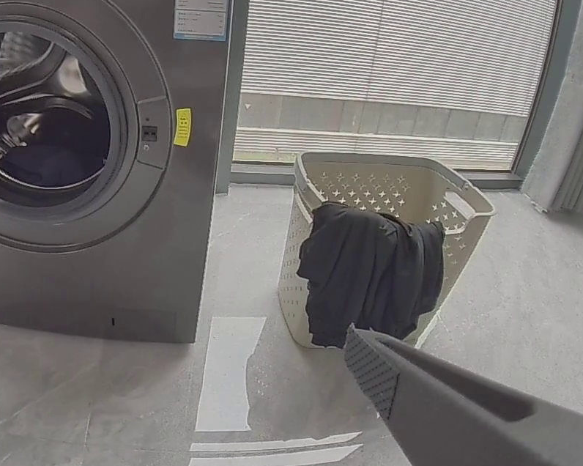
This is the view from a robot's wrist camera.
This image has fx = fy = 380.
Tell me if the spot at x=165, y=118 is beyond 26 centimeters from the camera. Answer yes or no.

yes

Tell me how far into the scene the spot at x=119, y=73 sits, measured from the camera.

43.1 centimeters

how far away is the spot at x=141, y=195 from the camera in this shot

54.1 centimeters

